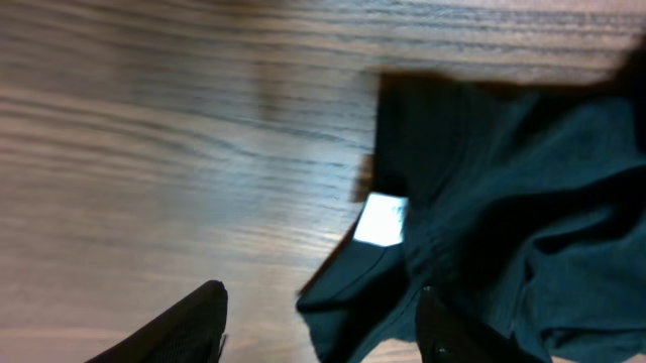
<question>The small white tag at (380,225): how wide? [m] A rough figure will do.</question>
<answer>0.02 metres.</answer>
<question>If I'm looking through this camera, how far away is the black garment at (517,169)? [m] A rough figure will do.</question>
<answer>0.13 metres.</answer>
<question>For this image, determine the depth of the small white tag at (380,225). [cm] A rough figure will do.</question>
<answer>14 centimetres.</answer>
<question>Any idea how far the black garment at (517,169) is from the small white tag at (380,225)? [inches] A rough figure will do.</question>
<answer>2 inches.</answer>
